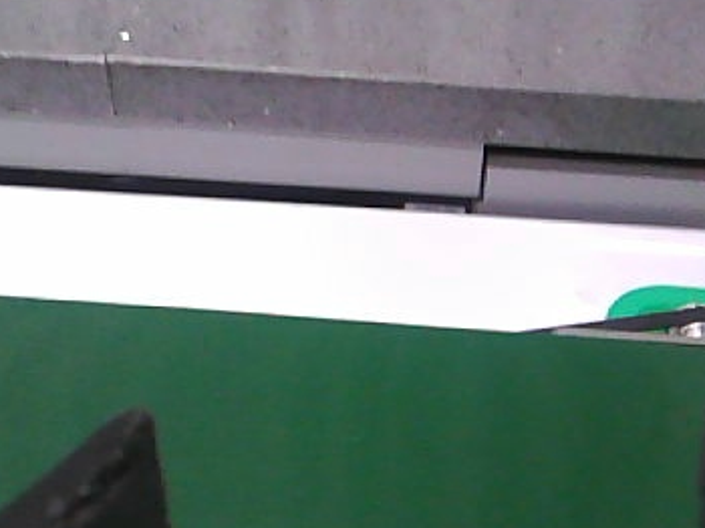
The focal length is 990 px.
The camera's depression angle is 40 deg.
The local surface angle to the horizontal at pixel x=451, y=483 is 1 deg.
